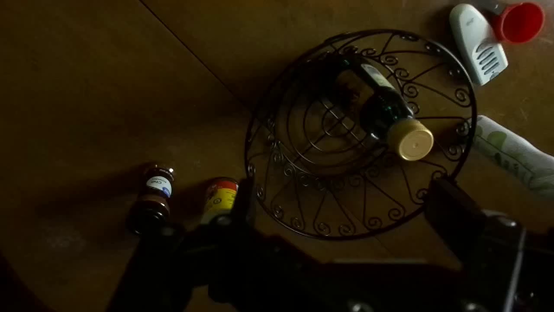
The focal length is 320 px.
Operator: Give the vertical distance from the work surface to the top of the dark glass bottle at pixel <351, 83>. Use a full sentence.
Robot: Measured up from the work surface, the highest point of the dark glass bottle at pixel <351, 83> is at 21.9 cm.
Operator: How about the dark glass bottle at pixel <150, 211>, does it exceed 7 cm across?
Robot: No
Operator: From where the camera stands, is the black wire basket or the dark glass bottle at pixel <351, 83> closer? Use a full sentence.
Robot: Between the dark glass bottle at pixel <351, 83> and the black wire basket, the nearer to the camera turns out to be the dark glass bottle.
